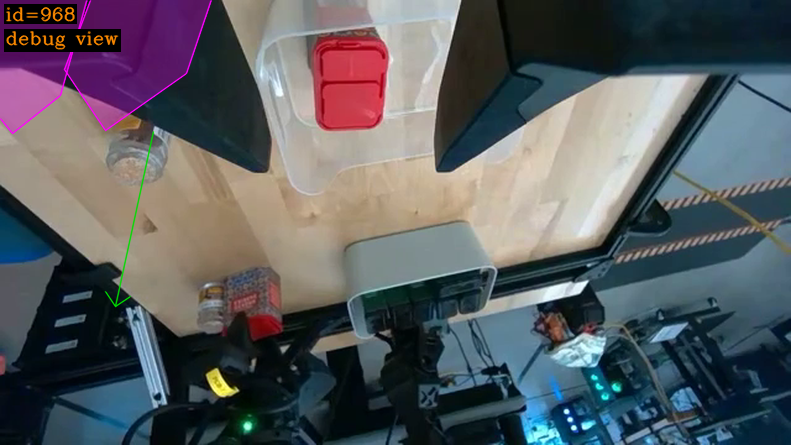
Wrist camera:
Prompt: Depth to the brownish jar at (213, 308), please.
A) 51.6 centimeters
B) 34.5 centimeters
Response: A) 51.6 centimeters

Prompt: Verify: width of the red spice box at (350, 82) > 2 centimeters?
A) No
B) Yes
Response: B) Yes

